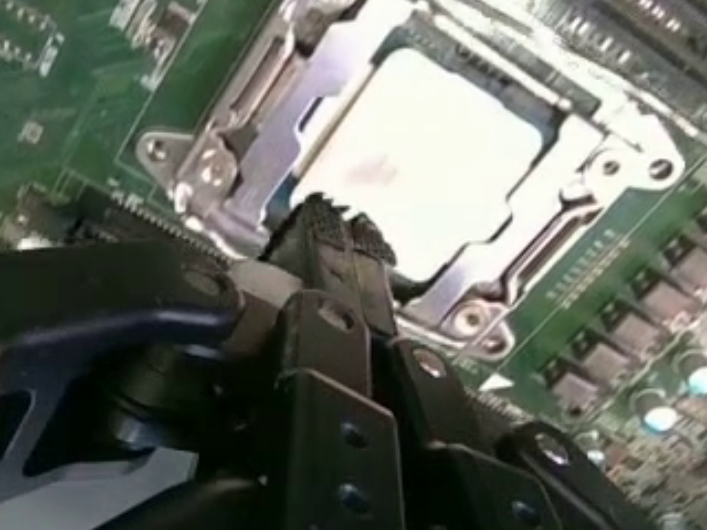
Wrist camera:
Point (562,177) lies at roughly 19.1 cm from the camera.
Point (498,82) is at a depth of 18.2 cm.
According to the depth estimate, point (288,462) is 8.3 cm from the camera.
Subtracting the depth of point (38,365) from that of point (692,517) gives 16.7 cm.
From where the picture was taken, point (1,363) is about 8.0 cm away.
